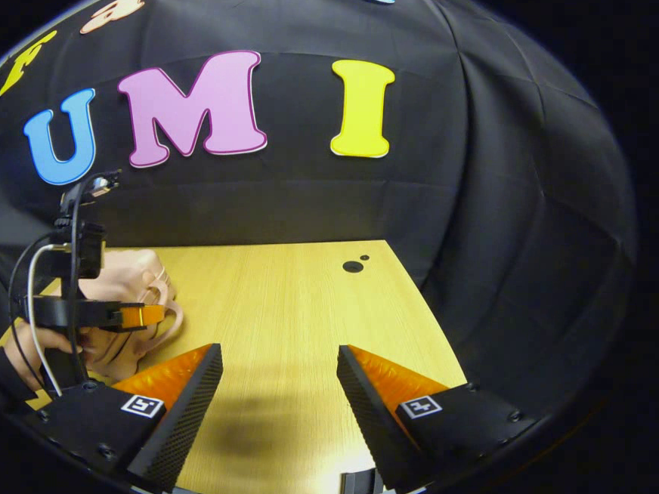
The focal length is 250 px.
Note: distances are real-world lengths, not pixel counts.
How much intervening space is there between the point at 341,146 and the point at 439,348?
21.98 inches

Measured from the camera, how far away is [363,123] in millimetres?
527

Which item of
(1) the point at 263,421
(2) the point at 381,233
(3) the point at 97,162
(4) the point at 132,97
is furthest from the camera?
(2) the point at 381,233

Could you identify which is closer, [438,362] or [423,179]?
[438,362]

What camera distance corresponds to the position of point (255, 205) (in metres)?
0.620

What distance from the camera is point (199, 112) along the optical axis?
410 mm

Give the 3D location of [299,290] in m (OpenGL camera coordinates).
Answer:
(-0.068, -0.116, -0.560)

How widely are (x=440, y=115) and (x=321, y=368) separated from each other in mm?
767

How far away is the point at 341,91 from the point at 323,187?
291 mm

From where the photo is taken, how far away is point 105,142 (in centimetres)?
36.0

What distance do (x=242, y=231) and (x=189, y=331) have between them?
0.372m

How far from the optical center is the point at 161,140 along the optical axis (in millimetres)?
426

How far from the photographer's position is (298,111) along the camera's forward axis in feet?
1.555

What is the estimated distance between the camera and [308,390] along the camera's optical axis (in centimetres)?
32.9

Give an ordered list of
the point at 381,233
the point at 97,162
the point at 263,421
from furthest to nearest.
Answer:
the point at 381,233 > the point at 97,162 > the point at 263,421

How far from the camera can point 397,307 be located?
0.521m

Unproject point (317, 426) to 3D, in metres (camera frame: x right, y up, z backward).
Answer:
(0.004, -0.302, -0.267)

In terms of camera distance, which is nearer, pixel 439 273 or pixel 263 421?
pixel 263 421

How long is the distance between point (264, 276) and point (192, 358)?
1.640ft

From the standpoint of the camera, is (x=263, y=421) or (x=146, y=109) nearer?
(x=263, y=421)

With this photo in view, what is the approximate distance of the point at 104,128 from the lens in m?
0.334

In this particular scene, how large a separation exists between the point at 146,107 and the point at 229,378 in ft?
2.253

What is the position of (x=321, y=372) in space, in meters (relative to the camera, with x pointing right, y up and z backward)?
(-0.002, -0.241, -0.364)
